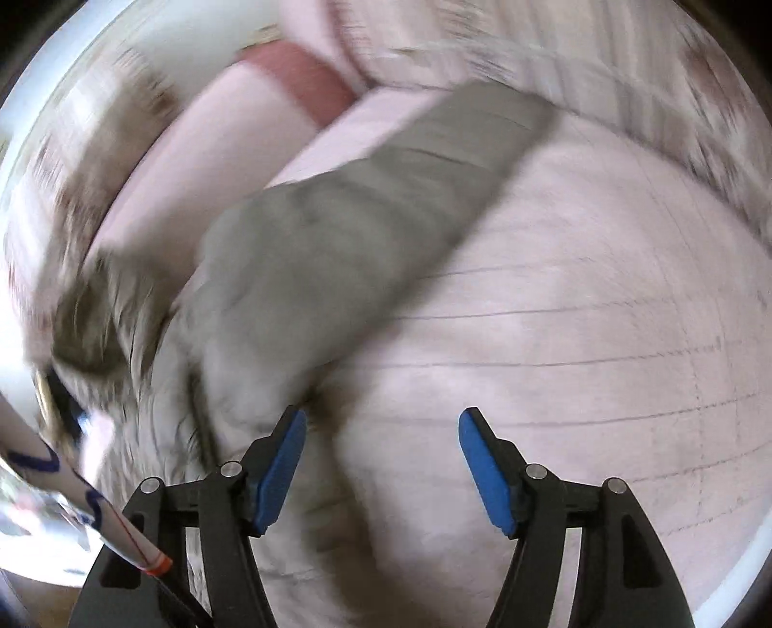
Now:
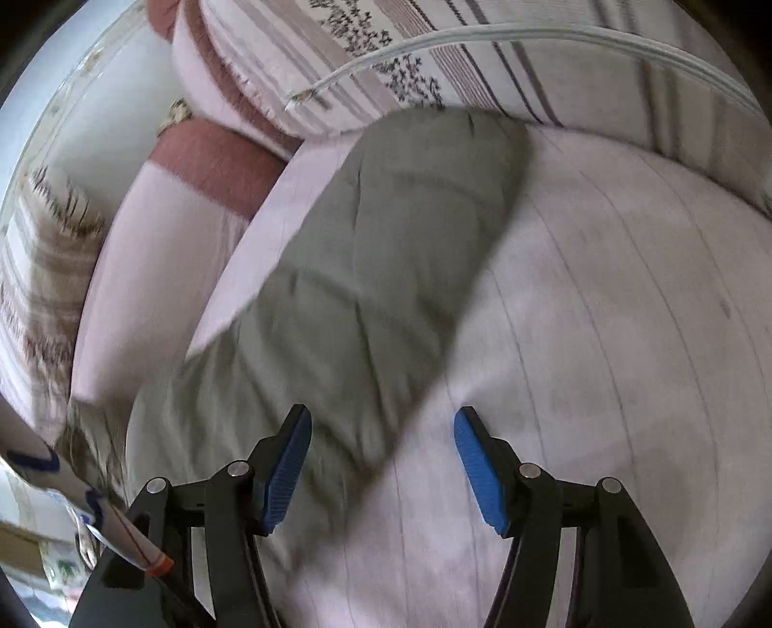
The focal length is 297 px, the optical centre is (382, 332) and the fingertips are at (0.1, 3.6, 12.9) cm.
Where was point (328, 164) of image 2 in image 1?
[404, 105]
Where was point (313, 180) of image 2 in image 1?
[388, 113]
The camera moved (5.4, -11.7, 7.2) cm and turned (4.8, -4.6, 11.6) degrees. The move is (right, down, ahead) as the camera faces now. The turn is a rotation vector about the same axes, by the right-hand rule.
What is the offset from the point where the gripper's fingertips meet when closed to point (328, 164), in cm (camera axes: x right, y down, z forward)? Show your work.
Same point in image 1: (404, 105)
Lens distortion: large, but it has little effect on this depth
Corrected for the turn = (404, 105) rotated by (-4.8, 4.6, -11.6) degrees = (385, 139)
Disparity in x = 385 − 328 = 57 px
Pixels from centre = 385 − 382 = 3 px
Depth = (focal length × move right − pixels from centre × move ahead) ÷ disparity = (297 × 5.4 − 3 × 7.2) ÷ 57 = (1603.8 − 21.6) ÷ 57 = 1582.2 ÷ 57 = 27.8 cm
Right of the camera ≈ -5.7 cm
Down from the camera ≈ -18.1 cm
Offset = (right, down, depth) − fingertips = (-5.7, -18.1, 27.8) − (0.1, 3.6, 12.9) = (-5.8, -21.7, 14.9) cm
If I closed now, would that point be between the fingertips? no
